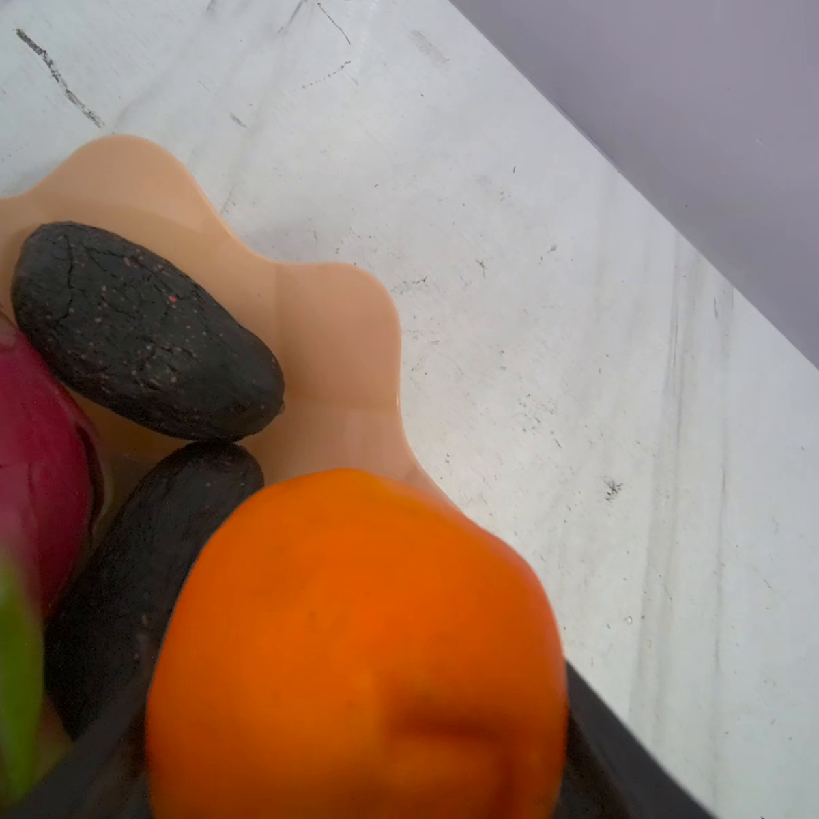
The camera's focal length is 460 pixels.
Operator: Wider than 10 centimetres? I mean the blackish bumpy oval fruit near <132, 334>.
Robot: No
